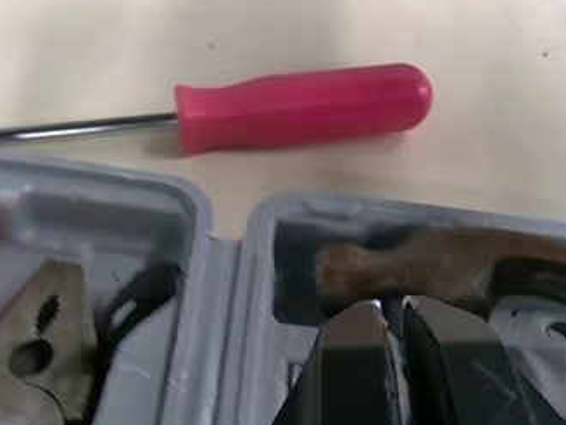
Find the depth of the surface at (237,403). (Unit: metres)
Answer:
0.145 m or so.
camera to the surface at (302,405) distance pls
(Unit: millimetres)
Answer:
Looks like 70 mm.
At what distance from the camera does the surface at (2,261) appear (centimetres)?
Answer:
Roughly 17.3 cm.
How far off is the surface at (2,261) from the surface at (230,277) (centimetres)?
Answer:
It comes to 5.7 cm.
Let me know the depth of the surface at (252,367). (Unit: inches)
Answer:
Somewhere near 5.9 in.
